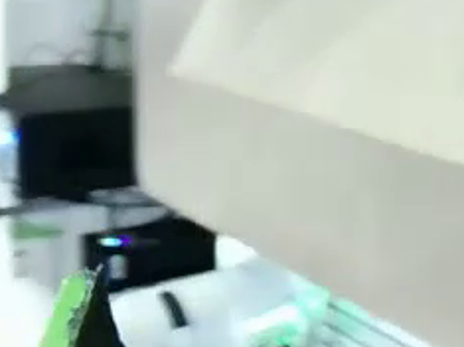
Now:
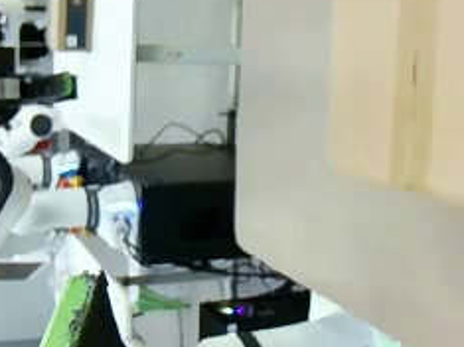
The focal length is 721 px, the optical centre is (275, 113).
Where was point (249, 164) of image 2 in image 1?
[157, 105]
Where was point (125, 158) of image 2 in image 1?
out of view
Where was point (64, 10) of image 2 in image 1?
out of view
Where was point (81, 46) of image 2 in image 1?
out of view
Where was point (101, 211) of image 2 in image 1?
out of view
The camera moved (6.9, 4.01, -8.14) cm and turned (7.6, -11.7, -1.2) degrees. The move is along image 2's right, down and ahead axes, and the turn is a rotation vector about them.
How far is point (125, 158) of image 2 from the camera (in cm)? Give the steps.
Same point in image 1: out of view, so can't triangulate
Estimated depth ~ 179.4 cm
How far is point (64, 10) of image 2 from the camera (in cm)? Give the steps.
Same point in image 1: out of view, so can't triangulate
Estimated depth ~ 225.9 cm
